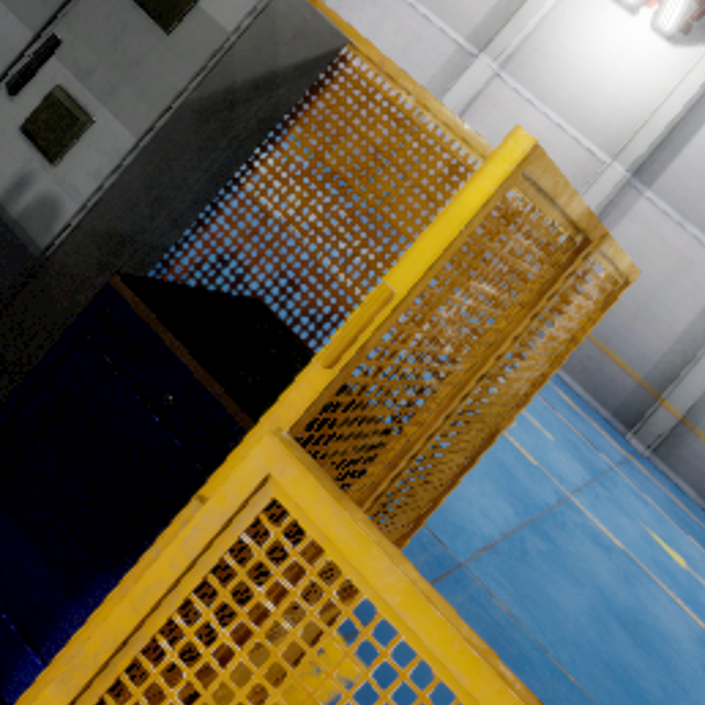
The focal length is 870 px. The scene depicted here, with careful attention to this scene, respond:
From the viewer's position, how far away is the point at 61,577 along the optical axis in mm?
2751

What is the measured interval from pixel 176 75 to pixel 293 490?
7.49 ft

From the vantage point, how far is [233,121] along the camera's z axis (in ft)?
12.5

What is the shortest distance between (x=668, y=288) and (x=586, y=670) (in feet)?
39.9

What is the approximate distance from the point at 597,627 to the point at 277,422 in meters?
5.98

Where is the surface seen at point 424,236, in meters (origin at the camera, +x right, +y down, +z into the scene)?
(0.15, -0.23, 1.71)

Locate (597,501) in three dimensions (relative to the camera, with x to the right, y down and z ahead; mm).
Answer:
(3050, 1823, 10660)

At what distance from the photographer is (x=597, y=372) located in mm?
17372

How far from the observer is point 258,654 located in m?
3.12

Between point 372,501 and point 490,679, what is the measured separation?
125cm

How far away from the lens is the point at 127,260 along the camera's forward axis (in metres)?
4.07

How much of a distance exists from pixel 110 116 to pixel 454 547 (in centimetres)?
399

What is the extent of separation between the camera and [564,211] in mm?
2065

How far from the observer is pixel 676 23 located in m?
16.6

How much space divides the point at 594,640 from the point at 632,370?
11.1 m

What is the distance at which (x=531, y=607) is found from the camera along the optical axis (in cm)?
645

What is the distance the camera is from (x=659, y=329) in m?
16.9

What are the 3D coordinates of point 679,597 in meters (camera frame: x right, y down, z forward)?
(3.66, 2.71, 9.56)
